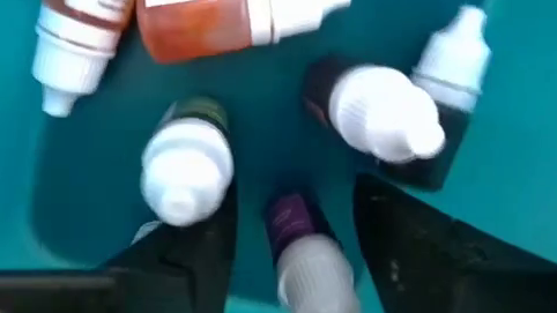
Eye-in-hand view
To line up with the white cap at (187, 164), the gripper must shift left.
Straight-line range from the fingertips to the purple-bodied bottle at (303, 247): 3 cm.
